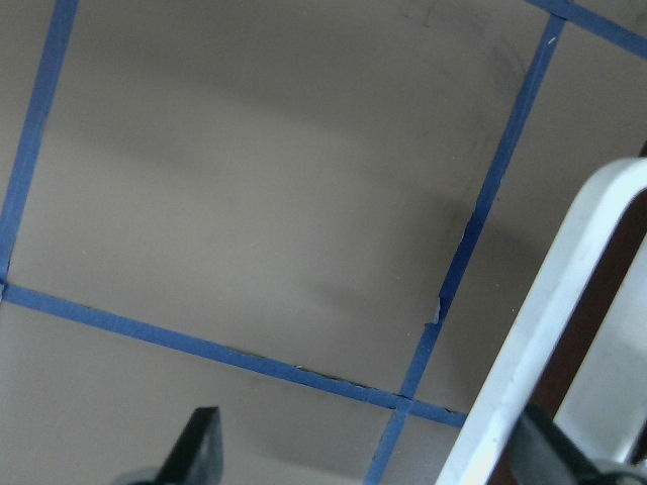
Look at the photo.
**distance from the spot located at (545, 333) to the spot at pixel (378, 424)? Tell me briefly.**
Estimated: 7.1 inches.

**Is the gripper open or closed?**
The gripper looks open, with a wide gap between the dark fingertips at the bottom of the picture.

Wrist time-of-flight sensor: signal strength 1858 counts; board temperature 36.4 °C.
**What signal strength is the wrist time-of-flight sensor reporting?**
It is reporting a signal strength of 1858 counts.

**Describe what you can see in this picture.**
A grey surface is marked with a grid of blue tape, with a white-rimmed object with a dark brown side at the right and blurry dark gripper tips along the bottom edge.

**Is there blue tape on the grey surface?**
Yes, strips of blue tape run across the grey surface.

